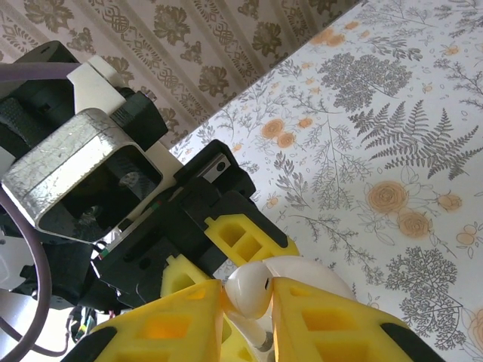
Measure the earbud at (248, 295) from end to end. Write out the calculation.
Real size ~ 1.5 cm
Edge pixels: (248, 263), (248, 317)
Size in pixels = 317 - 263 = 54 px
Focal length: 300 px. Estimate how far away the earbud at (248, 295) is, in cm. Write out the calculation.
Depth = focal length * real size / size in pixels = 300 * 1.5 / 54 = 8.3 cm
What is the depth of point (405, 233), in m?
0.29
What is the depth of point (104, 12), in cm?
49.1
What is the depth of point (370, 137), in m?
0.37
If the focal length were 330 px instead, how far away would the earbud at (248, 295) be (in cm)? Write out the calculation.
Depth = focal length * real size / size in pixels = 330 * 1.5 / 54 = 9.2 cm
